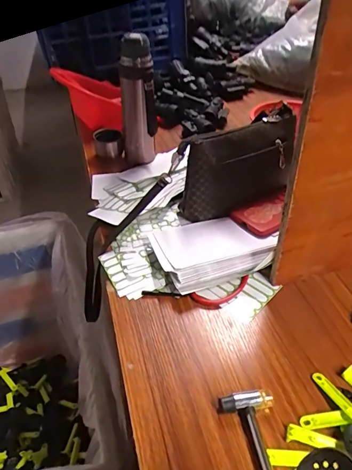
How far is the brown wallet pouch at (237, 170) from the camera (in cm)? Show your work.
Opposite edges: (285, 104), (185, 218)
Real size ≈ 25.7 cm
Size in the image = √((285 − 185)² + (218 − 104)²) = 152 px
Focal length ≈ 370 px
Distance from the camera = focal length × real size ÷ size in the image = 370 × 25.7 ÷ 152 = 62.6 cm
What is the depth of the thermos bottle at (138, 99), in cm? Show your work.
Opposite edges: (133, 32), (141, 165)
Real size ≈ 26.4 cm
Size in the image = √((141 − 133)² + (165 − 32)²) = 133 px
Distance from the camera = focal length × real size ÷ size in the image = 370 × 26.4 ÷ 133 = 73.4 cm
